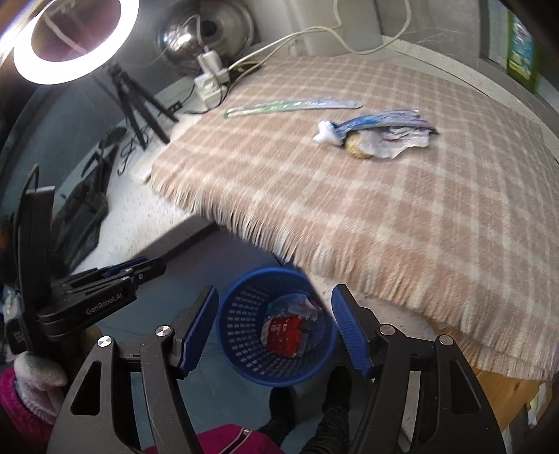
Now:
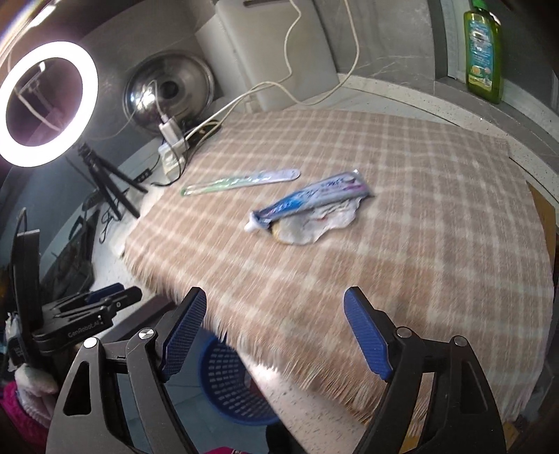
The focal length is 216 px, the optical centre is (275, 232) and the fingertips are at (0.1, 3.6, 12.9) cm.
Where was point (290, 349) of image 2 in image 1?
[392, 258]
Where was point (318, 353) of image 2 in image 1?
[425, 263]
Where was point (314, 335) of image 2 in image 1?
[416, 242]
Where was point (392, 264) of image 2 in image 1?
[468, 189]
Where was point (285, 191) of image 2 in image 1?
[350, 116]
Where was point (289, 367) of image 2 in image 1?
[393, 280]
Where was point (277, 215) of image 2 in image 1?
[355, 126]
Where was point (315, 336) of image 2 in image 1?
[417, 244]
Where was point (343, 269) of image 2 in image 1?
[427, 185]
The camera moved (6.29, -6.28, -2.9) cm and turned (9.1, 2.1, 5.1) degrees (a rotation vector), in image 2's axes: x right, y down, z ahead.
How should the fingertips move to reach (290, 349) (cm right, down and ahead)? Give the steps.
Same point in image 1: (392, 258)
Lens distortion: too large to triangulate
Depth by eye ~ 15.5 cm
Right of the camera ~ 1.2 cm
Down from the camera ~ 9.4 cm
From the fingertips = (right, down, depth) - fingertips = (1.2, 9.4, 15.5) - (0.1, 3.6, 12.9) = (1.1, 5.8, 2.6) cm
Between the fingers? no
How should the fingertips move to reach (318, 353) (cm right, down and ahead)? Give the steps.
Same point in image 1: (425, 263)
Lens distortion: too large to triangulate
Depth by eye ~ 14.4 cm
Right of the camera ~ 3.3 cm
Down from the camera ~ 9.3 cm
From the fingertips = (right, down, depth) - fingertips = (3.3, 9.3, 14.4) - (0.1, 3.6, 12.9) = (3.2, 5.7, 1.5) cm
Between the fingers? no
